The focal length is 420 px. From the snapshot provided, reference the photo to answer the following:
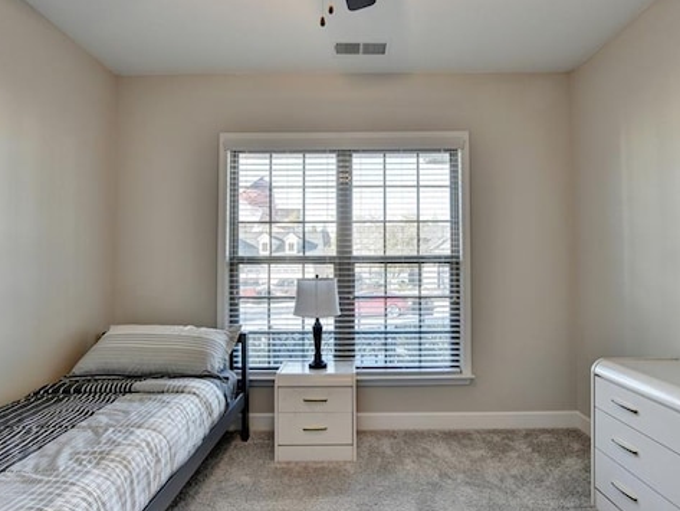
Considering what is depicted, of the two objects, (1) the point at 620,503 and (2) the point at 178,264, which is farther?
(2) the point at 178,264

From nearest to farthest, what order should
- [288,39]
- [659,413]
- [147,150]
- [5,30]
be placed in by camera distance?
[659,413] < [5,30] < [288,39] < [147,150]

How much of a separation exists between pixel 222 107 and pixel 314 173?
885 millimetres

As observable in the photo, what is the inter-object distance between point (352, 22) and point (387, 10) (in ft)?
0.75

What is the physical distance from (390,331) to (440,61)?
2.03 m

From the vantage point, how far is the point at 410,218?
3230 mm

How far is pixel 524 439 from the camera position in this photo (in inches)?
116

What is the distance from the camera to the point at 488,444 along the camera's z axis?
2.88 metres

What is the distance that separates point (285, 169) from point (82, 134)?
4.57 ft

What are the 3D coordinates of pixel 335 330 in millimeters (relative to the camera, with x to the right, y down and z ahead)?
(-29, 569, 3202)

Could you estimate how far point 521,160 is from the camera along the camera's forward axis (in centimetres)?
322

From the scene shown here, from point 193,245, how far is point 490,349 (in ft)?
7.95

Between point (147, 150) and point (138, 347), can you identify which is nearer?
point (138, 347)

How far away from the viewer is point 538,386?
319 centimetres

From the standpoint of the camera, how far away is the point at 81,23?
2.64m

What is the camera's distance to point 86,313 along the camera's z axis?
297 cm

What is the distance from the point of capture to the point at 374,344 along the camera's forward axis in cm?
320

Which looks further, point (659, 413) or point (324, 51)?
point (324, 51)

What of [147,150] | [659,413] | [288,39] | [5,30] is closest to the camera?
[659,413]

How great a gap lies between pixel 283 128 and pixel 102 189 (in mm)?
1411

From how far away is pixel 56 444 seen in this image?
1695 millimetres

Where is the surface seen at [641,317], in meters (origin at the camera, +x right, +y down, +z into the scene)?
(1.81, 0.37, 2.47)

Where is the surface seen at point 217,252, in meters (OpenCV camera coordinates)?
(-0.93, -0.02, 3.25)
